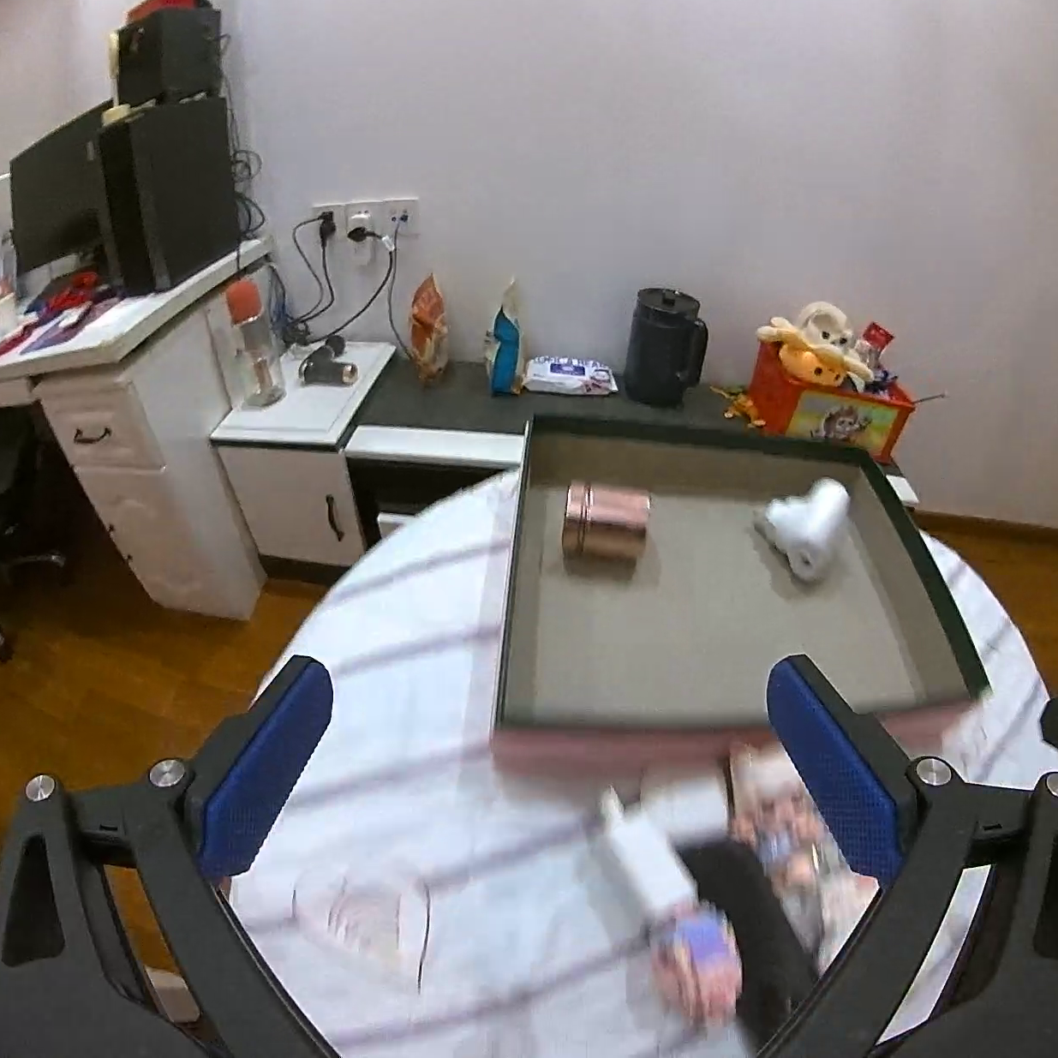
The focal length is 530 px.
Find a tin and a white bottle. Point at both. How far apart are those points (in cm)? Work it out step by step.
Tin: at (606, 523), depth ≈ 32.6 cm
White bottle: at (804, 528), depth ≈ 33.0 cm
Difference in the image plane ≈ 14.0 cm
Depth difference = 33.0 - 32.6 = 0.4 cm
Straight-line distance = √(difference in the image plane² + depth difference²) = √(14.0² + 0.4²) = 14.0 cm
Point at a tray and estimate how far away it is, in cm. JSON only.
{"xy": [935, 596], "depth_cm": 27.7}
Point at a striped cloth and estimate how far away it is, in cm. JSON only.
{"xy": [404, 630], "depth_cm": 30.1}
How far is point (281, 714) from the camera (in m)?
0.085
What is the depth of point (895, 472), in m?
0.991
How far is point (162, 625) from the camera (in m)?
1.052
